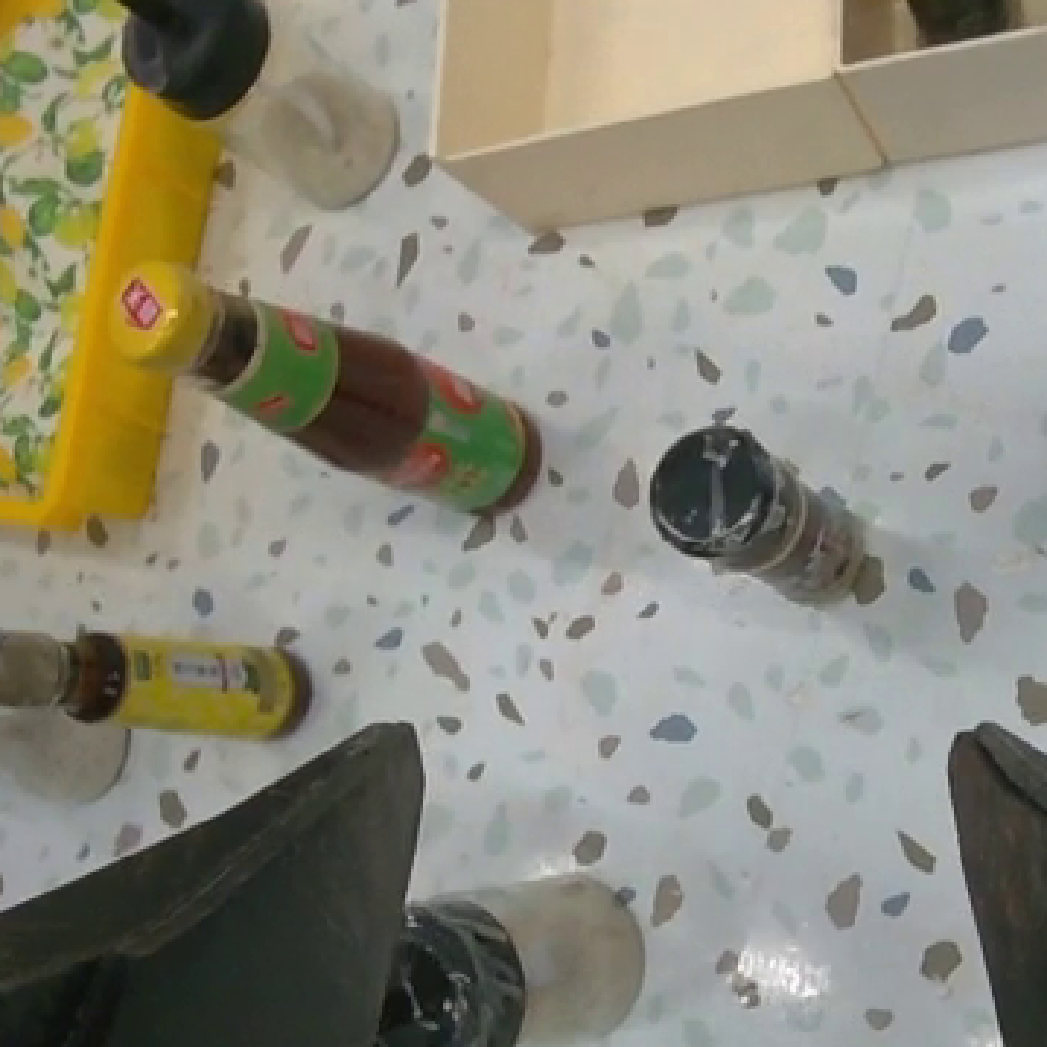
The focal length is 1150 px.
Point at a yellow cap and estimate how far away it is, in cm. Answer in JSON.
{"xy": [158, 313], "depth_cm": 33.6}
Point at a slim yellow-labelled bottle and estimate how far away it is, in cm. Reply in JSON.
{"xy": [121, 678], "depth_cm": 44.6}
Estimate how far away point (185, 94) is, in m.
0.48
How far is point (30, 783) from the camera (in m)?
0.57
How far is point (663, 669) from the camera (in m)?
0.47
